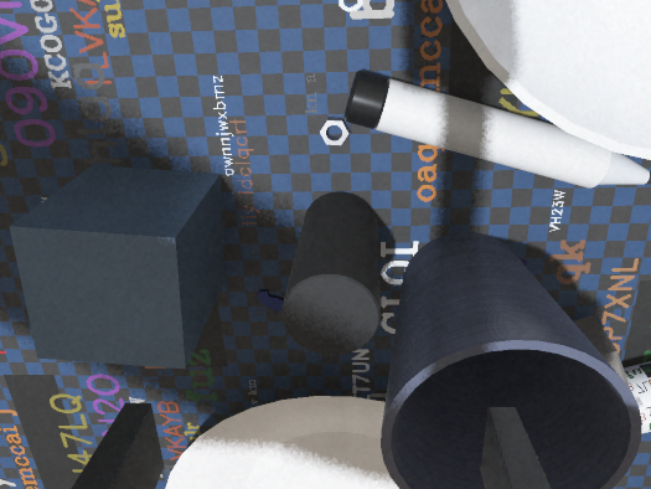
relative position of the cylinder wrt fingertips in gripper coords
I need it in centimeters.
right: 0.2, up: 1.8, forward: 4.0

Teleop check: in the wrist view, should I jog up or down to line up with the nut, and how far (centimeters)?
up: 4.2

which way to nudge the arm for the cup, left or right
right

I need the approach-axis distance from the fingertips to the block at pixel column 123, row 266. I need it in centimeters.
4.9

